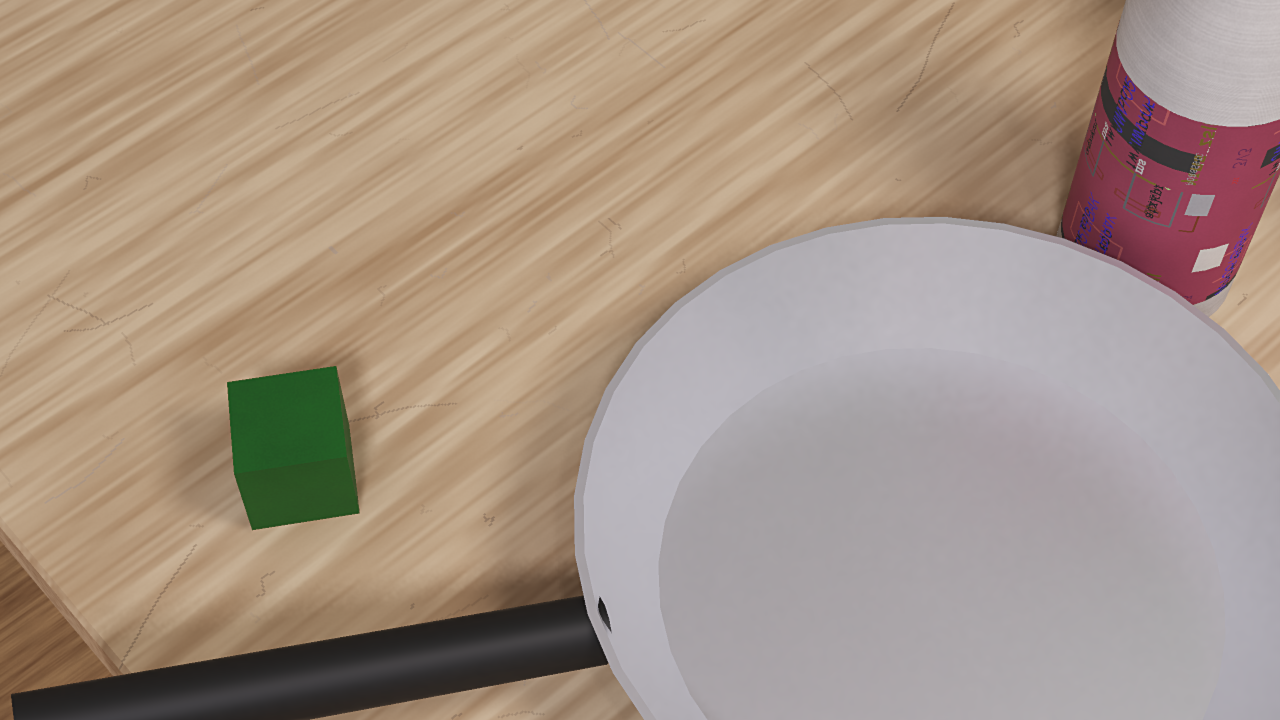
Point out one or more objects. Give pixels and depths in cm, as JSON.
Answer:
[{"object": "cube", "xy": [292, 448], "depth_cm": 62.0}]

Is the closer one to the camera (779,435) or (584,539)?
(584,539)

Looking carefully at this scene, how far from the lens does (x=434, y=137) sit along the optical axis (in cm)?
74.4

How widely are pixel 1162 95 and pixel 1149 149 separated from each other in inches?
0.96

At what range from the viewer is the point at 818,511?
2.114 ft

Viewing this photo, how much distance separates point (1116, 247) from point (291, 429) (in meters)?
0.289

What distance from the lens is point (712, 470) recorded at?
0.653 metres

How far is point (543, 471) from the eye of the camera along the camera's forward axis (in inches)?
25.89

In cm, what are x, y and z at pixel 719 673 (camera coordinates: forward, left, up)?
(61.0, -2.5, -10.0)

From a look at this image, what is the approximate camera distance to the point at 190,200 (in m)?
0.726

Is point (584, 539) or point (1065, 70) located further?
point (1065, 70)

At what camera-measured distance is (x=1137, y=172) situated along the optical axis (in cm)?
63.3

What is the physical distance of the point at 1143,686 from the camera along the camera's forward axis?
1.996 ft

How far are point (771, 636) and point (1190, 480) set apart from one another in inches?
6.11

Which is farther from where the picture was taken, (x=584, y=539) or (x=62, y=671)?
(x=62, y=671)

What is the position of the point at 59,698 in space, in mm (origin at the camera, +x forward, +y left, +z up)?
(529, 161, -94)

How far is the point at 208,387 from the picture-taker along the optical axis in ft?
2.220

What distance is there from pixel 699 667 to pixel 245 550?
0.157 m
